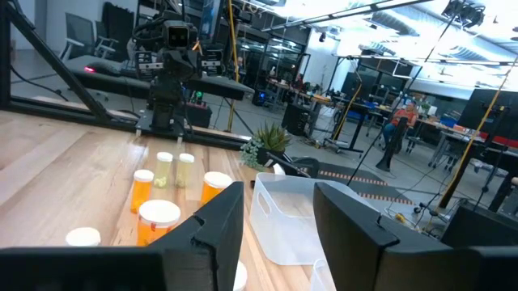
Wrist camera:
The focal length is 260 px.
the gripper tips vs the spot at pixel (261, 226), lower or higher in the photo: Higher.
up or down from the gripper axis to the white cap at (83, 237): Down.
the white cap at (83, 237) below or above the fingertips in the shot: Below.
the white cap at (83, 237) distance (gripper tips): 222 millimetres.
